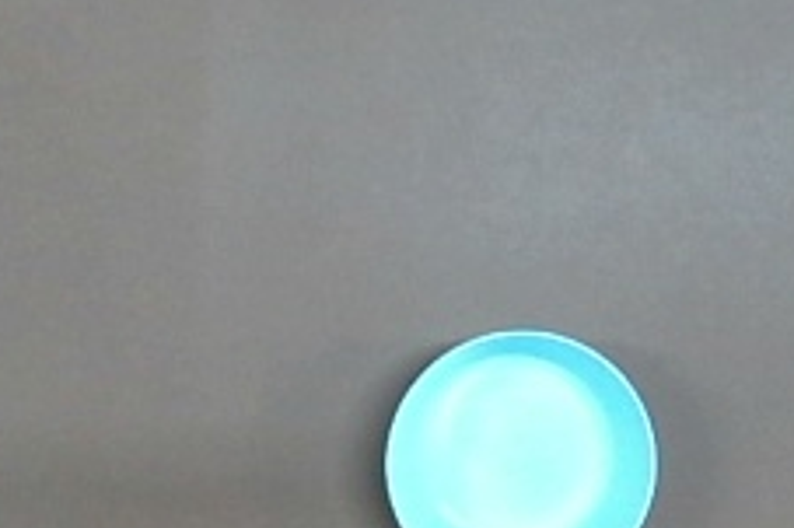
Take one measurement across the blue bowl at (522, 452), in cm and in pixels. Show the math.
Real span: about 12.2 cm
Edges: (386, 466), (655, 466)
Span in the image = 655 - 386 = 269 px
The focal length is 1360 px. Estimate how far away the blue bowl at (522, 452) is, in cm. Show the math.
Depth = focal length * real span / span in the image = 1360 * 12.2 / 269 = 61.7 cm
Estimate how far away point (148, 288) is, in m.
0.640
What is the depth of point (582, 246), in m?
0.638
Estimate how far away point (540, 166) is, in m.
0.635
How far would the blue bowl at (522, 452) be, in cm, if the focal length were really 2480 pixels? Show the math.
Depth = focal length * real span / span in the image = 2480 * 12.2 / 269 = 112.5 cm
